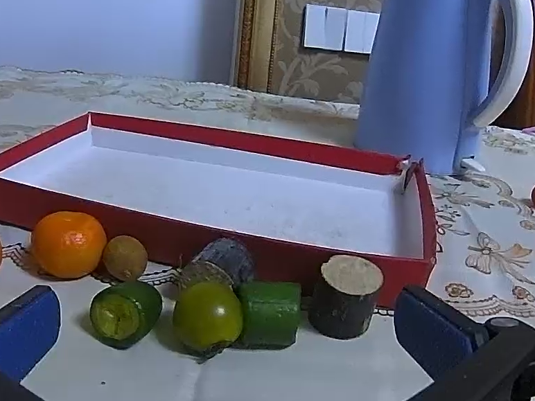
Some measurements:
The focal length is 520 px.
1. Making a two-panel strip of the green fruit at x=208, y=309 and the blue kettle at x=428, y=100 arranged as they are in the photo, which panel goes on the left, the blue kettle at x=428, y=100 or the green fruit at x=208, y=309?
the green fruit
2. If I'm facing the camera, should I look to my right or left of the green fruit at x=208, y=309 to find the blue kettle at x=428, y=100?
left
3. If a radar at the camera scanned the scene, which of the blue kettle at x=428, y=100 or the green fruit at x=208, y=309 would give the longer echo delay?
the blue kettle
